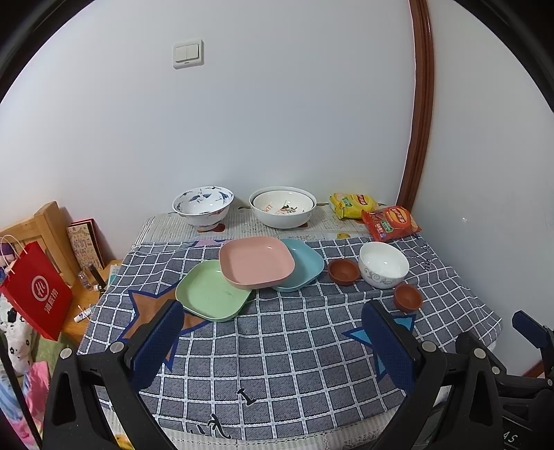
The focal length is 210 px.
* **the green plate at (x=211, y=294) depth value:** 16.0in.
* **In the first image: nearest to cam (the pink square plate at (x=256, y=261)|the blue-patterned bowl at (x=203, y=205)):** The pink square plate.
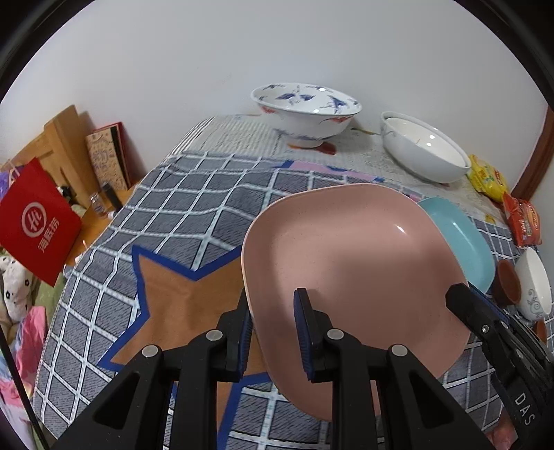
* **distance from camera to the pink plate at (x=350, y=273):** 5.6in.
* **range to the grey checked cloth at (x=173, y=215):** 8.6in.
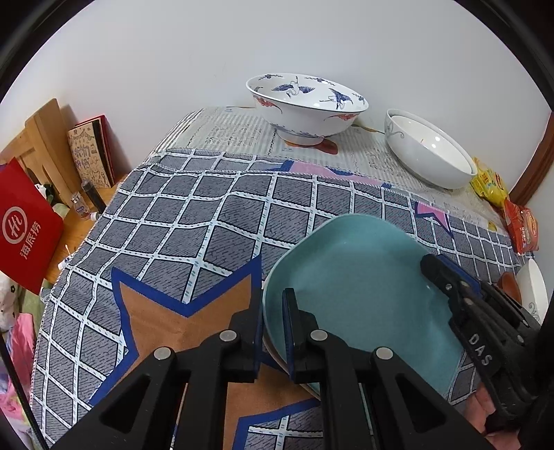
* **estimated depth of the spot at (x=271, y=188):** 8.1in.
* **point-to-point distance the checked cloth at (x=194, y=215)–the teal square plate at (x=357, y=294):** 6.1in.
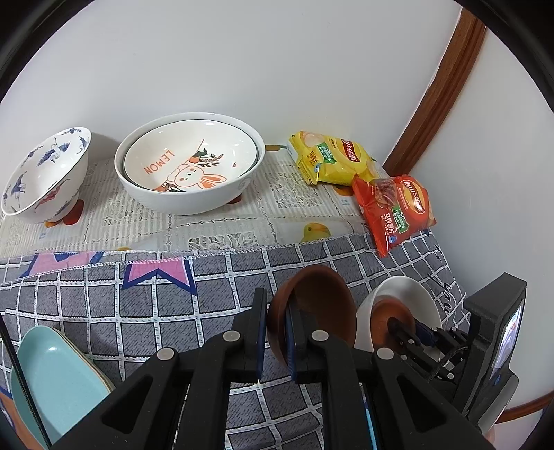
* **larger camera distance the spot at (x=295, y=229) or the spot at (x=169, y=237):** The spot at (x=295, y=229).
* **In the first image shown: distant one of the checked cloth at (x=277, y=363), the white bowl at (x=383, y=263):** The white bowl.
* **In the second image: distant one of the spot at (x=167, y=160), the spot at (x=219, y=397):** The spot at (x=167, y=160).
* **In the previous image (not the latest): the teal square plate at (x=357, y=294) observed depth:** 5.4in.
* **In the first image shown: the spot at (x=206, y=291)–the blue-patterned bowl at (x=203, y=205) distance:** 13.1in.
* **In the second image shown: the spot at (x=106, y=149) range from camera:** 17.1in.
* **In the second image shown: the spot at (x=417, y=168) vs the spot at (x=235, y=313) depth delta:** 6.9in.
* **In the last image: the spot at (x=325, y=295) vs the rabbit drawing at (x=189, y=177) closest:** The spot at (x=325, y=295).
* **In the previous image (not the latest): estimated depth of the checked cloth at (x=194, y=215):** 7.5in.
